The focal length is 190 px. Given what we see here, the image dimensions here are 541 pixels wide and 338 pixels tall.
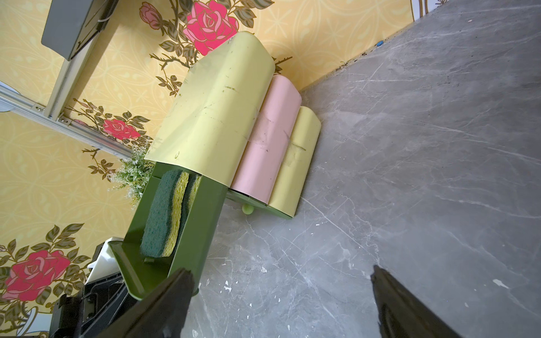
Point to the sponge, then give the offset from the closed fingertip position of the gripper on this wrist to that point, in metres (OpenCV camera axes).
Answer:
(164, 216), offset (-0.174, 0.016, 0.197)

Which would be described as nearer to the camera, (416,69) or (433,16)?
(416,69)

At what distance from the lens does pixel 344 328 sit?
0.811 ft

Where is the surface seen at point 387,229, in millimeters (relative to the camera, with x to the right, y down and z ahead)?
(154, 77, 264)

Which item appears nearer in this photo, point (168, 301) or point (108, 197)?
point (168, 301)

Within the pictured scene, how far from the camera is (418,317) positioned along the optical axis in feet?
0.205

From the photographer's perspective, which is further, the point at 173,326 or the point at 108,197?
the point at 108,197

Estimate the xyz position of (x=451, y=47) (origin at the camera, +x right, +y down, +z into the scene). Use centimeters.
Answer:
(29.2, -19.2, 31.7)

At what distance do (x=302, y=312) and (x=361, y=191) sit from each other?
19.5cm

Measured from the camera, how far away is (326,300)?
0.274m

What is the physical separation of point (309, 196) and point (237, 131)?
0.186 m

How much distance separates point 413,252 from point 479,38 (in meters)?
0.328

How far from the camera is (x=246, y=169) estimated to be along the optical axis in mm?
271

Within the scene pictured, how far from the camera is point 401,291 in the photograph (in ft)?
0.243

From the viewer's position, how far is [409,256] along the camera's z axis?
0.238 m

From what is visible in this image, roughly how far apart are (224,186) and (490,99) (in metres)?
0.369

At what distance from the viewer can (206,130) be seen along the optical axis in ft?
0.740

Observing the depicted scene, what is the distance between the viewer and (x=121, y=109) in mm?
627
